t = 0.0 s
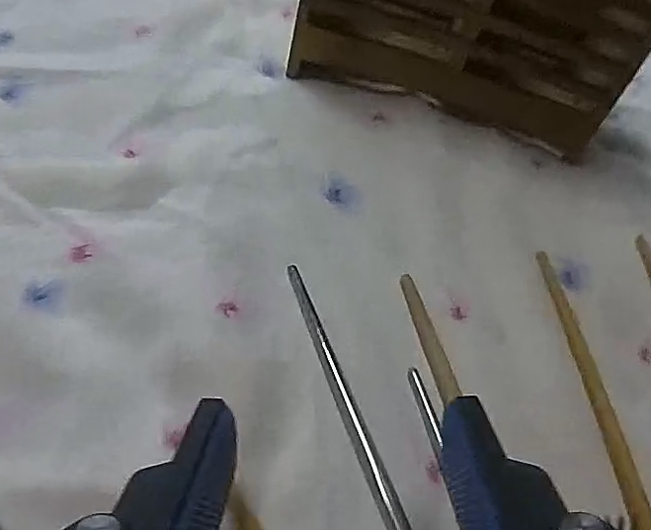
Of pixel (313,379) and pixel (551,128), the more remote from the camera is pixel (551,128).
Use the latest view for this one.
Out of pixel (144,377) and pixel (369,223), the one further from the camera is pixel (369,223).
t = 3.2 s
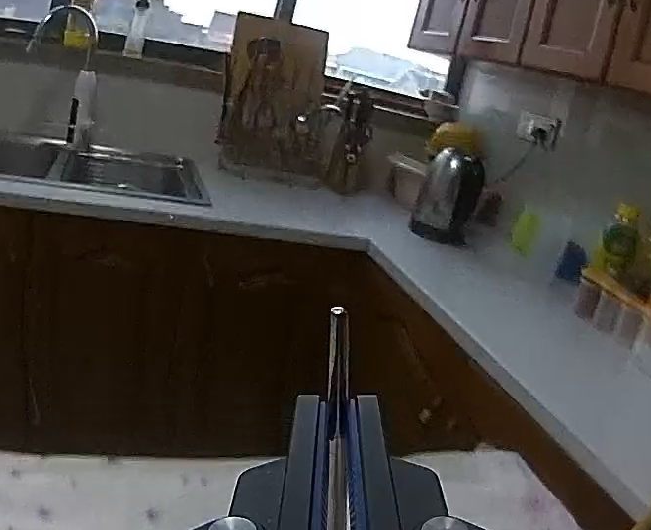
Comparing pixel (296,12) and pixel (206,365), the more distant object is pixel (296,12).
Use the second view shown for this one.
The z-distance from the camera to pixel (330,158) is 1517 millimetres.
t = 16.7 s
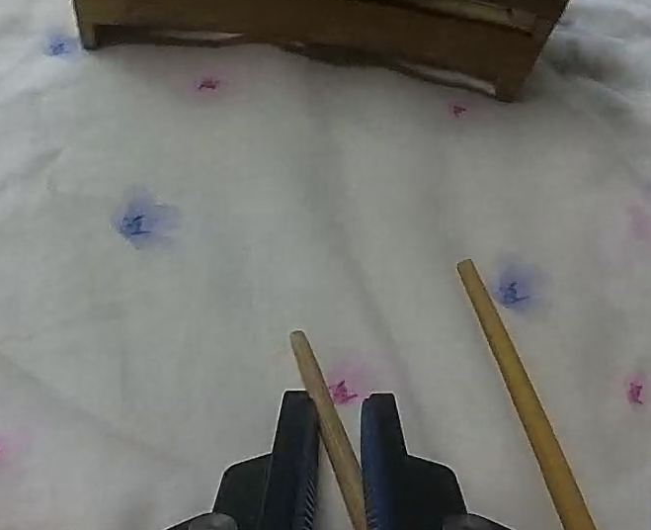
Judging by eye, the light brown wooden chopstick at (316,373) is 117 millimetres from the camera.
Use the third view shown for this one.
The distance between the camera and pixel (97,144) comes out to 142 millimetres.
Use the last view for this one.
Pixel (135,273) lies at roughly 127 millimetres from the camera.
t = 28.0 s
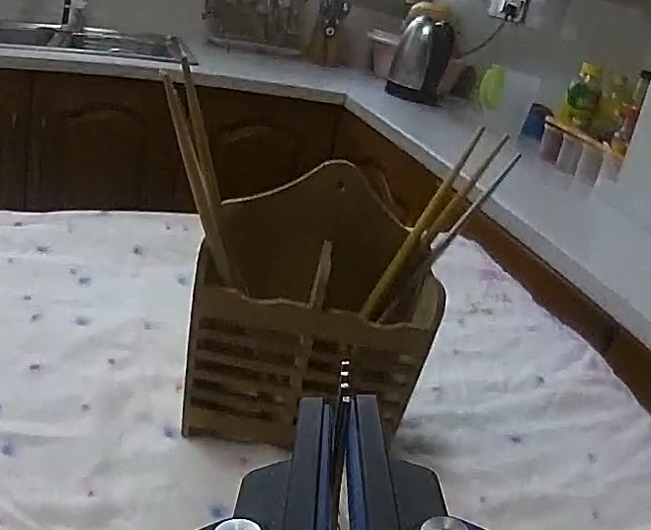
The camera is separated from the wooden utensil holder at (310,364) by 336 millimetres.
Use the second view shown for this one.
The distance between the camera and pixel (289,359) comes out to 1248 millimetres.
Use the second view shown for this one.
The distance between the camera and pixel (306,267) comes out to 1182 millimetres.
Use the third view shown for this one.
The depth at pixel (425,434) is 116 millimetres.
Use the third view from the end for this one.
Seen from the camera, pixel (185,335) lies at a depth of 1172 millimetres.
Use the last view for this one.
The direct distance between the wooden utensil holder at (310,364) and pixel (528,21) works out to 1594 millimetres.
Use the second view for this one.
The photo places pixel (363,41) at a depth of 1748 millimetres.
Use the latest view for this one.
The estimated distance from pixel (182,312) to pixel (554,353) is 356 millimetres.
